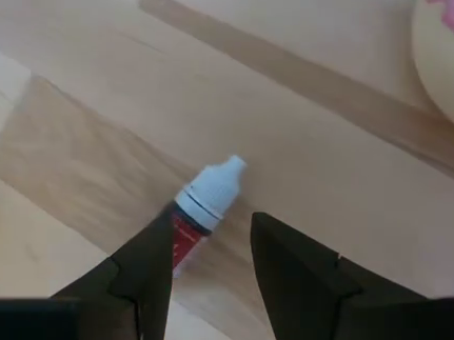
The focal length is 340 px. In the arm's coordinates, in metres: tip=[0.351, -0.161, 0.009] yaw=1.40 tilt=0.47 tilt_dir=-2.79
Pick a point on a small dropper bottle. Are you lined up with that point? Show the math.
Small dropper bottle: at (201, 206)
Going straight down, the gripper lands at: (220, 223)
Offset right in the image ≈ -0.006 m
Offset up in the image ≈ 0.006 m
Image right, in the arm's axes = (cos(yaw), sin(yaw)) = (cos(1.40), sin(1.40)) = (0.170, 0.985)
Image up, in the arm's axes = (-sin(yaw), cos(yaw)) = (-0.985, 0.170)
Move = offset right · image right + offset up · image up = -0.006 · (0.170, 0.985) + 0.006 · (-0.985, 0.170) = (-0.007, -0.005) m
Target = tip + move = (0.351, -0.161) + (-0.007, -0.005) = (0.344, -0.166) m
Length of the move = √((-0.007)² + (-0.005)²) = 0.009 m
Lined up (within 0.02 m)? 0.009 < 0.02, so yes
